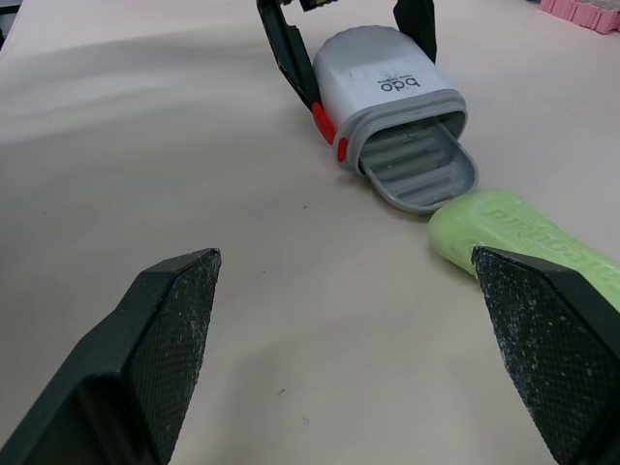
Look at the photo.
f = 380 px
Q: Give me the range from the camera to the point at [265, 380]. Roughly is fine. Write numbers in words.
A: Twelve centimetres.
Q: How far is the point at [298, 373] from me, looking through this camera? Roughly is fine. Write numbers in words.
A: Twelve centimetres.
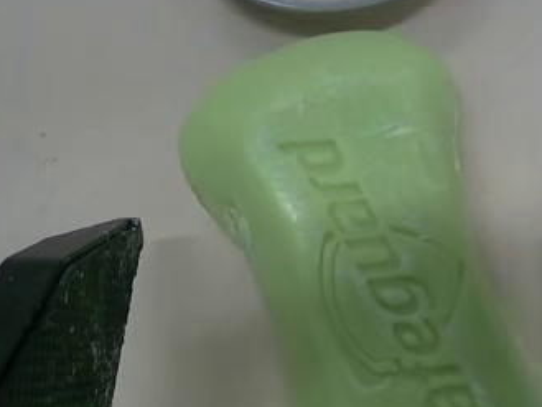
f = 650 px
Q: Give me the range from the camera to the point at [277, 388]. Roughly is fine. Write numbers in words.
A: Ten centimetres.
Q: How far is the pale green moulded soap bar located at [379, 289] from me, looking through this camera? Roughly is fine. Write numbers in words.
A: Nine centimetres.
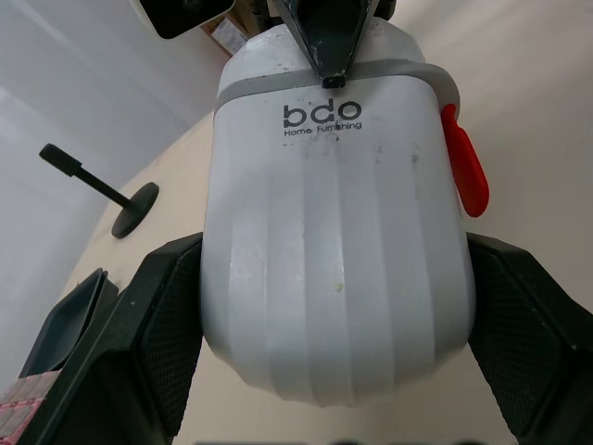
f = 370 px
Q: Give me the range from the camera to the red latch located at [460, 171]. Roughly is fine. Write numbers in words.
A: Ten centimetres.
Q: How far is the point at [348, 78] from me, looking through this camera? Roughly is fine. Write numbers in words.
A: Nine centimetres.
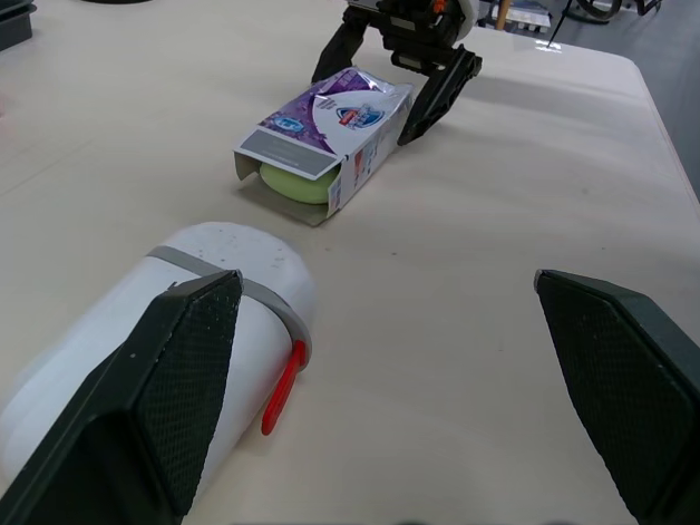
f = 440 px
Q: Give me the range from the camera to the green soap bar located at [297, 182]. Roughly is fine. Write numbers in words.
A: Twenty-two centimetres.
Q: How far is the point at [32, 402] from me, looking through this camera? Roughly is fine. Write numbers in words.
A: Eleven centimetres.
